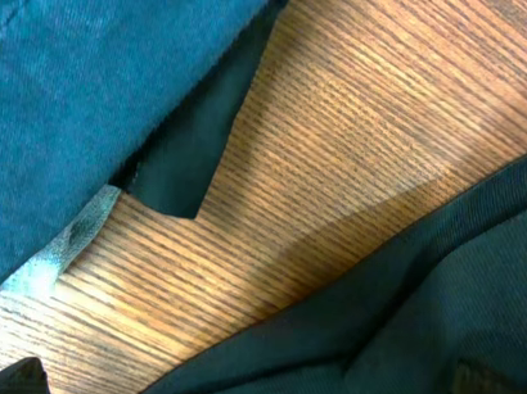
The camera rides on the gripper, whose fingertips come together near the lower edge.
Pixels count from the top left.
Is the gripper going to be short of the dark cloth at (513,286) even after moving 10 cm in the direction it points?
Nope.
Is the dark cloth at (513,286) leftward or rightward of the gripper?
The answer is right.
